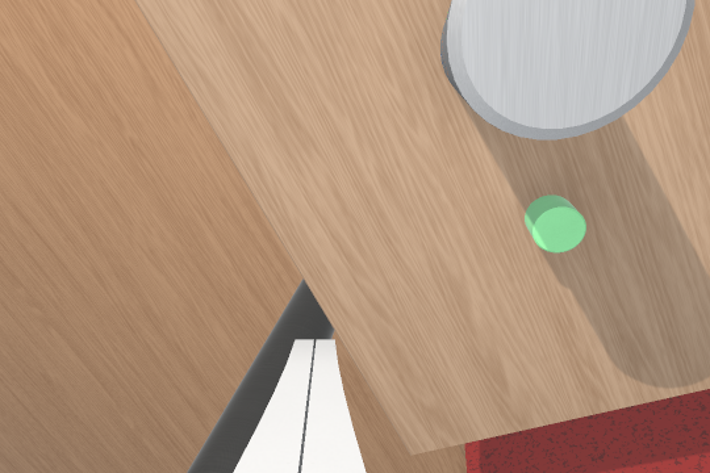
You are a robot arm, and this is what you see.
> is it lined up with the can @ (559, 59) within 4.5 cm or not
No.
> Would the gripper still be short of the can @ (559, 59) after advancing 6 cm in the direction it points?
No.
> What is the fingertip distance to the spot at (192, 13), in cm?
22.4 cm.
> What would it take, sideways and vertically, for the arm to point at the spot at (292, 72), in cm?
2.3 cm left and 7.3 cm up.
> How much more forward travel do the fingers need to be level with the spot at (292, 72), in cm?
16.6 cm.
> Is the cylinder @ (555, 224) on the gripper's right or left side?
Right.
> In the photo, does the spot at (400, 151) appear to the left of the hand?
No.
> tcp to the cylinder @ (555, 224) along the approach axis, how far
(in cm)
10.9 cm.
